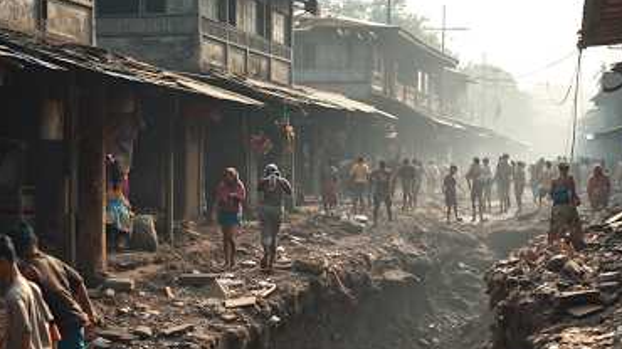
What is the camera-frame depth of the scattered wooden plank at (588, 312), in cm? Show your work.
Edge pixels: (569, 313), (603, 307)
Real size across the line of sight ~ 38.7 cm
Size in pixels = sqrt((603 - 569)**2 + (313 - 307)**2) = 35 px
Focal length ~ 770 px
Distance = focal length * real size / size in pixels = 770 * 38.7 / 35 = 851.4 cm
